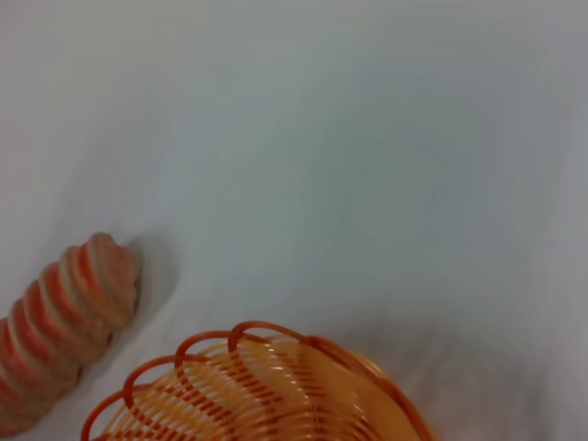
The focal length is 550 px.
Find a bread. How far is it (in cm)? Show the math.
Location: (65, 317)
Edge pixels: (17, 300), (91, 364)
Span in pixels = √((91 - 17)² + (364 - 300)²) = 98 px
True span ≈ 6.3 cm
Depth = focal length · true span / span in pixels = 550 · 6.3 / 98 = 35.4 cm
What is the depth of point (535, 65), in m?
0.266
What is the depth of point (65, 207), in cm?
42.6
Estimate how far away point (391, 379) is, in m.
0.249
